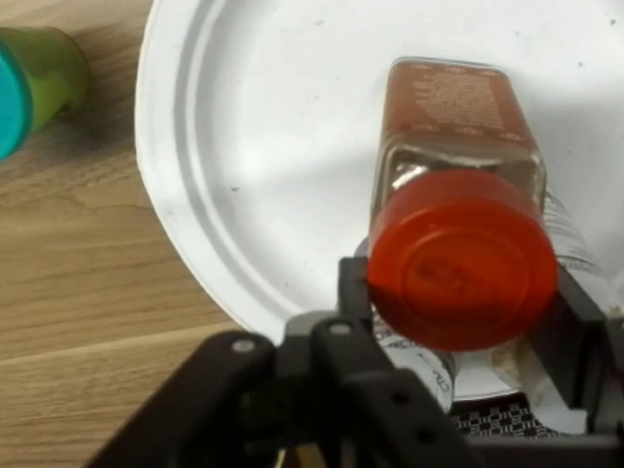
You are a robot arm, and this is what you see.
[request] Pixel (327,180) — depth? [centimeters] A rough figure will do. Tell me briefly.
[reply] Somewhere near 26 cm.
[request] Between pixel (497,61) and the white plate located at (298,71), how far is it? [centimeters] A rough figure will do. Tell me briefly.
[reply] My estimate is 7 cm.
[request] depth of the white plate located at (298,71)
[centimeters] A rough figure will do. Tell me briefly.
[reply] I'd say 24 cm.
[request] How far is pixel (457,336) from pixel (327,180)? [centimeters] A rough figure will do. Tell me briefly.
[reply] Somewhere around 12 cm.
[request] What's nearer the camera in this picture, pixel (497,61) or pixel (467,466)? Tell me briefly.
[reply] Pixel (467,466) is closest.
